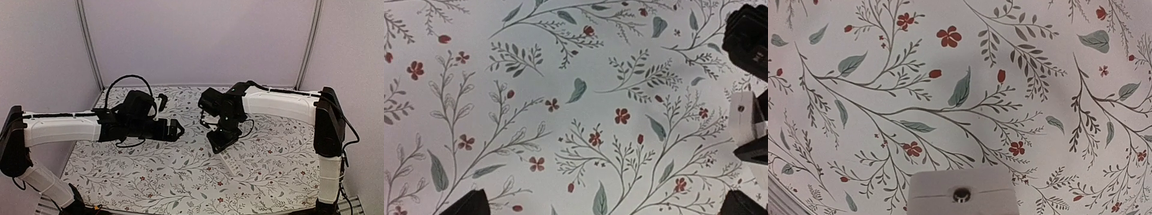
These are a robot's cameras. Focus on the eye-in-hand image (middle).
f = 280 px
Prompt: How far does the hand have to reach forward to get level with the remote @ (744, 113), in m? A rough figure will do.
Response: 0.10 meters

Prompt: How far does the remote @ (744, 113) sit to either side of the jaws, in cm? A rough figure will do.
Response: Right by 11 centimeters

